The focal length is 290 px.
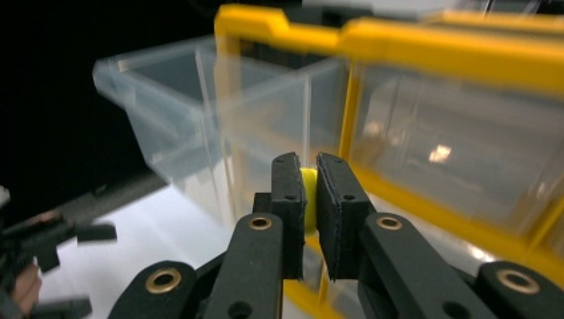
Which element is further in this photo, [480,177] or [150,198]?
[150,198]

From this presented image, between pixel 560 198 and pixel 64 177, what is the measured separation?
60.16 inches

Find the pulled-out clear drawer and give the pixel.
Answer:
[200, 125]

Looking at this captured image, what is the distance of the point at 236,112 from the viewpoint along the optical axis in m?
0.132

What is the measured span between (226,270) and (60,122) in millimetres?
1377

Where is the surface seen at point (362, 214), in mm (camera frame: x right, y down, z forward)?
(22, 15, 77)

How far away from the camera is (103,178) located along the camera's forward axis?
4.431 ft

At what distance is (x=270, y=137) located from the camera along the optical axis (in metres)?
0.159

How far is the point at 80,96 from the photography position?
1124 mm

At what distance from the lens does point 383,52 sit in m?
0.158

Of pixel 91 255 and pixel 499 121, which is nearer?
pixel 499 121

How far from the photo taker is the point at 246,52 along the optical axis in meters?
0.253

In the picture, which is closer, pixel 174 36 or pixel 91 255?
pixel 91 255

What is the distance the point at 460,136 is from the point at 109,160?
1.471 metres

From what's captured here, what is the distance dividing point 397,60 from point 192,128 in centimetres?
11.3

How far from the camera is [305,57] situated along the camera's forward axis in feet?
0.684

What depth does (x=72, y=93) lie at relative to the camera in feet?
3.614

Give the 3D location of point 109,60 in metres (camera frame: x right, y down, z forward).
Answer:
(-0.676, -0.389, 1.130)
